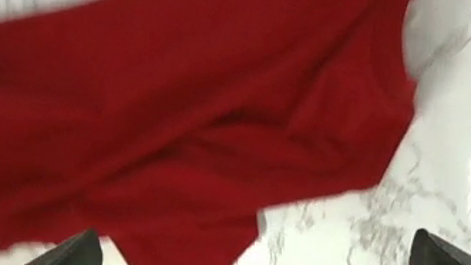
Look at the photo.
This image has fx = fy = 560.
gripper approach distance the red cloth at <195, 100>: 194 millimetres
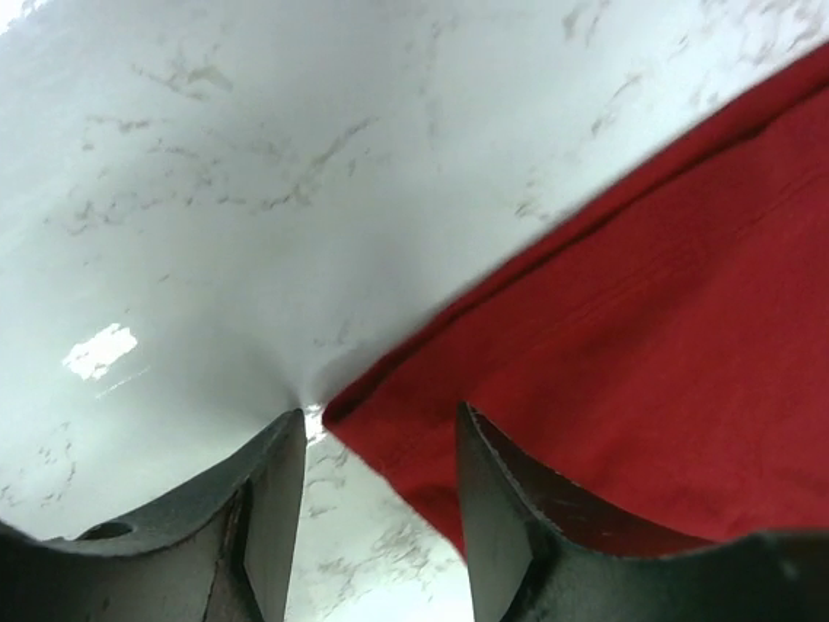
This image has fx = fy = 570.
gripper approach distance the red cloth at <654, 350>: 28 millimetres
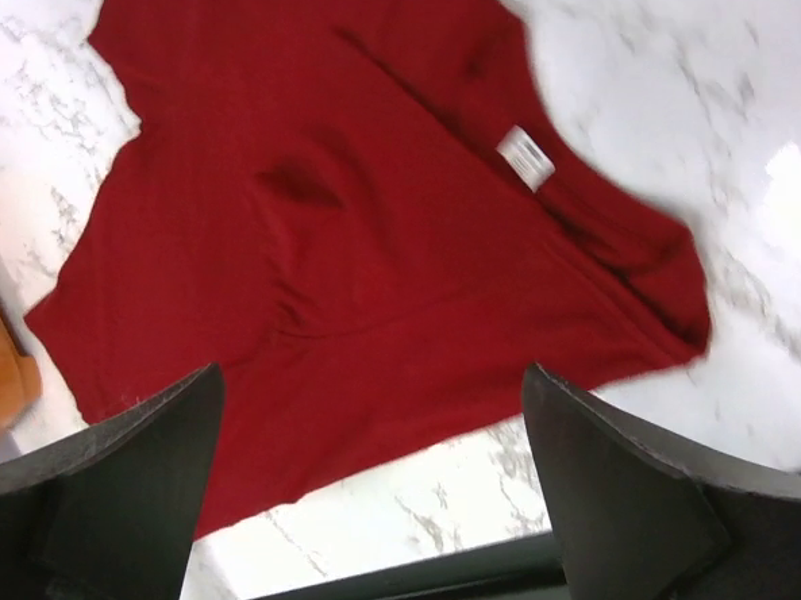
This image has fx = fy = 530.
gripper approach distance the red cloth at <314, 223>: 199 millimetres
